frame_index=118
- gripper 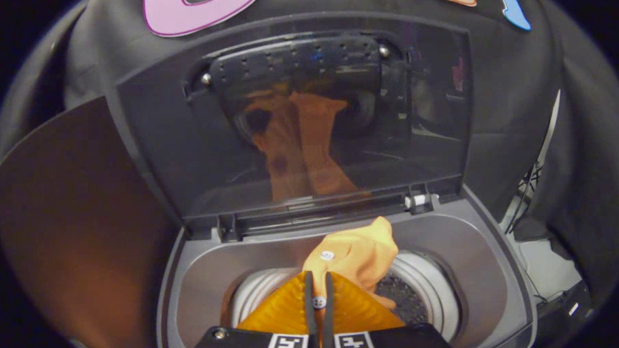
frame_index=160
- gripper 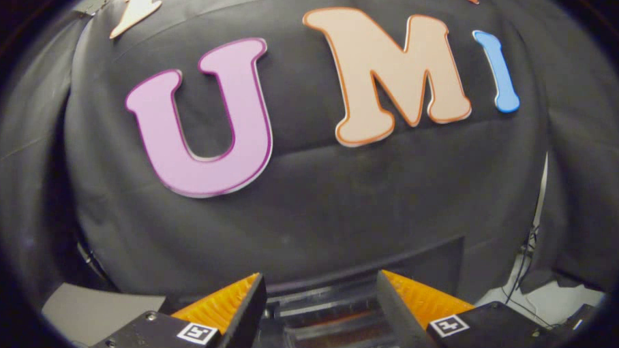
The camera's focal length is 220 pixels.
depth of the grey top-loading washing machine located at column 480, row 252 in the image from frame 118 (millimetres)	163
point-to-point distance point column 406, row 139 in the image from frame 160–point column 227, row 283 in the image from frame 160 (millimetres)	572
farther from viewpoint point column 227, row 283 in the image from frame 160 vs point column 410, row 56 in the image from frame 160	point column 227, row 283 in the image from frame 160
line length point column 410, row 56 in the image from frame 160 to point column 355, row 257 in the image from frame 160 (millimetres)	556
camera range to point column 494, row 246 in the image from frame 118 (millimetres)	151
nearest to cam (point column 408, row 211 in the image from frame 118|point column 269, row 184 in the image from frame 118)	point column 408, row 211 in the image from frame 118
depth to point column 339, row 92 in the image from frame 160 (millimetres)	409
